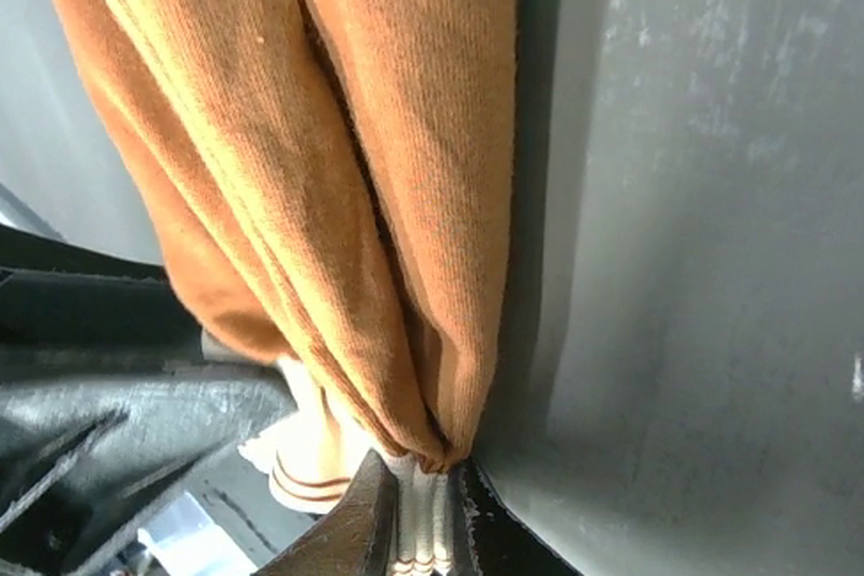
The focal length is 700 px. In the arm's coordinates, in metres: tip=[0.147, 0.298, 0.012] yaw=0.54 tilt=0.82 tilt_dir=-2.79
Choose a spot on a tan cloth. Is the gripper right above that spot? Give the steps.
Tan cloth: pixel (301, 93)
Going straight down, the gripper lands at: (448, 445)
Offset right in the picture ≈ -0.003 m
Offset up in the picture ≈ 0.082 m
Picture right, in the arm's axes = (cos(yaw), sin(yaw)) = (cos(0.54), sin(0.54)) = (0.858, 0.514)
Picture up, in the arm's axes = (-sin(yaw), cos(yaw)) = (-0.514, 0.858)
Move = offset right · picture right + offset up · picture up = -0.003 · (0.858, 0.514) + 0.082 · (-0.514, 0.858) = (-0.045, 0.069) m
New position = tip + move = (0.147, 0.298) + (-0.045, 0.069) = (0.102, 0.367) m
Length of the move = √((-0.045)² + 0.069²) = 0.082 m
Lined up (within 0.02 m)? 0.082 ≥ 0.02, so no
